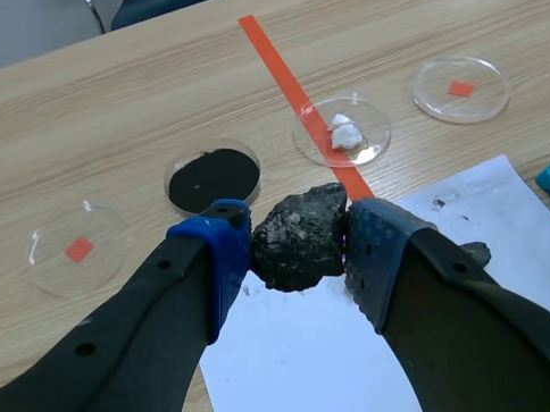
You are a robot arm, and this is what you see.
Point (208,297) appears at a camera distance of 4.8 inches.
In this image, the depth of point (438,391) is roughly 4.0 inches.
The z-distance from the camera to point (417,48) is 19.5 inches.
From the look of it, point (58,215) is 16.0 inches from the camera.
Point (355,402) lies at roughly 11.5 inches from the camera.
Point (132,134) sits 18.1 inches from the camera.
